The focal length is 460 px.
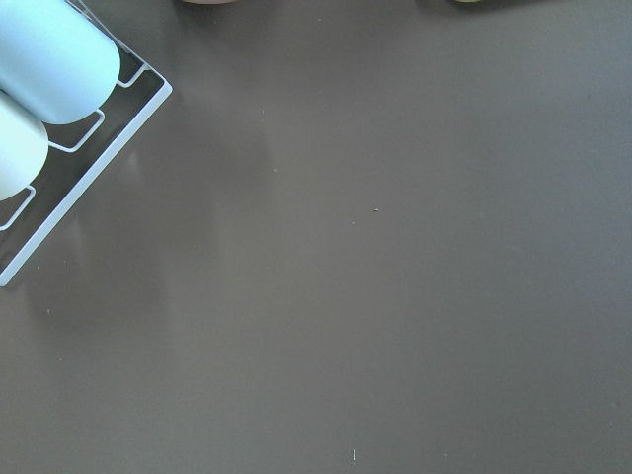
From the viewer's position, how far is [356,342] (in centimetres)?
36.2

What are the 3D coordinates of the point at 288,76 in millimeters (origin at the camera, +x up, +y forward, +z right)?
(139, 393, -24)

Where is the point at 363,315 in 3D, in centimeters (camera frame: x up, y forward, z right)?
(-6.0, 36.4, 3.8)

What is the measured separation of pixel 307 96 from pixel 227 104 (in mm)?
69

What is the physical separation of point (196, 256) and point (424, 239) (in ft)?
0.612

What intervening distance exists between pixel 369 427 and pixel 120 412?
0.199m

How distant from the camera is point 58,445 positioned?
36.9 cm

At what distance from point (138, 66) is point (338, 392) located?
1.048 ft

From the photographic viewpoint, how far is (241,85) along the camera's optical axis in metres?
0.395

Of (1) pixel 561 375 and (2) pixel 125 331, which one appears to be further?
(2) pixel 125 331

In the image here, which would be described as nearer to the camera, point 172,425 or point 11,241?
point 172,425

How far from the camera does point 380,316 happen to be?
0.363 metres

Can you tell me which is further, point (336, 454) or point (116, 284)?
point (116, 284)

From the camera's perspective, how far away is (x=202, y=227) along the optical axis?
1.253 ft

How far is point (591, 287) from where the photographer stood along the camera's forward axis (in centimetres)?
35.4

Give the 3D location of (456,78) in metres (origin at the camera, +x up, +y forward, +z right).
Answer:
(0.134, 0.382, 0.117)

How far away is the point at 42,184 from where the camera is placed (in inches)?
15.42

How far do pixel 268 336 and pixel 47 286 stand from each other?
0.191 m

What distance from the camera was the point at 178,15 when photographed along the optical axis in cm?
40.6

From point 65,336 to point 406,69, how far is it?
360 mm

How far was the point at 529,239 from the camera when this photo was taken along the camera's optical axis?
0.362 m
